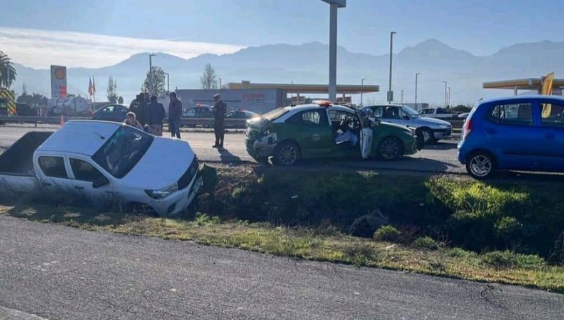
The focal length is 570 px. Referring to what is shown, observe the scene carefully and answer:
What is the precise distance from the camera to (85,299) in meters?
5.13

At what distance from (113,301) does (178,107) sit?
13240 millimetres

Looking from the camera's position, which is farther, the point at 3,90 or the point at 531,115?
the point at 3,90

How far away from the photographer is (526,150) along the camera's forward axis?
11.2 m

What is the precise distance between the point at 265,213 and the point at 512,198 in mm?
5074

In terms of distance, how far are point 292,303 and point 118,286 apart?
1.73 meters

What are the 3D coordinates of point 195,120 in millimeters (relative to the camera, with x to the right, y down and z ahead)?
(-5069, -2341, 33312)

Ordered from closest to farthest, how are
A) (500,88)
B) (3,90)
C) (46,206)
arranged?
(46,206), (3,90), (500,88)

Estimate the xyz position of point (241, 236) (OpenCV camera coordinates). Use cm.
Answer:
(-56, 106, 786)

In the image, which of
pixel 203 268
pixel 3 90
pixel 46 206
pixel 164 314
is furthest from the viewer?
pixel 3 90

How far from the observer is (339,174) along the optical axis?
13047mm

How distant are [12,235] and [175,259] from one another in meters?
2.58

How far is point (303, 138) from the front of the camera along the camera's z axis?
14.2m

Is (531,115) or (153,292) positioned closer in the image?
(153,292)

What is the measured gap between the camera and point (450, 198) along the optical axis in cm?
1122

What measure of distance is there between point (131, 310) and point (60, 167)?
7163mm

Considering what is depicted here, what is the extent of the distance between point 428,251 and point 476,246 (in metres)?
2.66

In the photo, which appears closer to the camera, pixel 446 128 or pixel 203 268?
pixel 203 268

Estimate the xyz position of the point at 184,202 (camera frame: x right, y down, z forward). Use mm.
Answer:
(-2008, 872, 11672)

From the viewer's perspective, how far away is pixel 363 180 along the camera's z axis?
12555 mm

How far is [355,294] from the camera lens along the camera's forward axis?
5.31 m

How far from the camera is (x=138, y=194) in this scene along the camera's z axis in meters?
10.8

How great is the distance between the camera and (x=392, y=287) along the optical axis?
555cm
